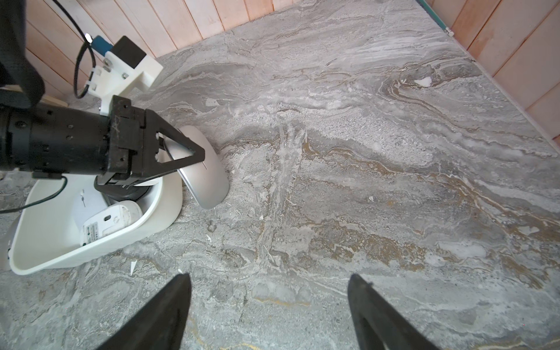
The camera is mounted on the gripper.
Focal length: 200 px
Query: how far left-right is the silver-grey mouse at pixel x=205, y=178 relative to the hand
Result: 9.1 cm to the left
Query: Along the approach axis only, how far from the fingertips to the silver-grey mouse at pixel x=205, y=178?
Result: 17.8 cm
Query: Is the white storage box at pixel x=47, y=238 at a distance of less than 77 cm from the tips of the gripper fingers?
Result: yes
